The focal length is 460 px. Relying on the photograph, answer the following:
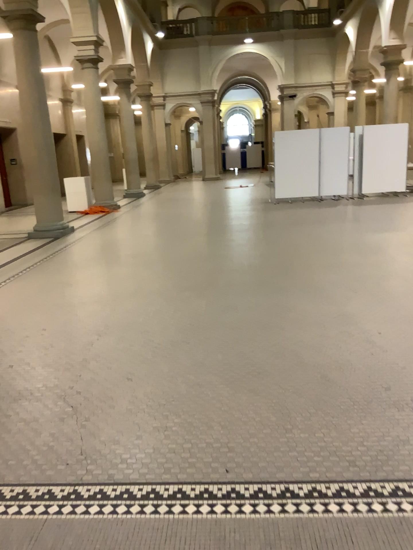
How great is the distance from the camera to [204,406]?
284 cm

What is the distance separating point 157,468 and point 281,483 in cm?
62

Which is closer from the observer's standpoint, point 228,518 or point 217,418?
point 228,518

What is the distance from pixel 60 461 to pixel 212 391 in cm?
104

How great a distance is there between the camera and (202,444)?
8.07 ft

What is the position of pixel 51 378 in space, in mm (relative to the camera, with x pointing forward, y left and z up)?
(3324, 1115, -791)

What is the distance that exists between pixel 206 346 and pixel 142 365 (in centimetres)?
57

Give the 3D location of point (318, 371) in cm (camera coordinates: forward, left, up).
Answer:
(319, -78, -71)

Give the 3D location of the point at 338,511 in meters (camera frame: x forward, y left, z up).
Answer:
(1.98, -0.57, -1.04)

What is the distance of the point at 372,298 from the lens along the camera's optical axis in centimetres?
455

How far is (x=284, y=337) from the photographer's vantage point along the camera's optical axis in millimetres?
3799

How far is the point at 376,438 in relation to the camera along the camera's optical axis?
2428 millimetres

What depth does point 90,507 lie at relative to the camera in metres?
2.07

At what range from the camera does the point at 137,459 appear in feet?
7.77

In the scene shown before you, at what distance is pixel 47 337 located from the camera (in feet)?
13.5

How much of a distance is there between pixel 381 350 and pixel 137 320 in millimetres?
2188

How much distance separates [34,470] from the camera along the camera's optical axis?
2336 mm

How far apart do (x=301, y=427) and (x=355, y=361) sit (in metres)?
0.96

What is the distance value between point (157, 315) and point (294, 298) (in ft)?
4.63
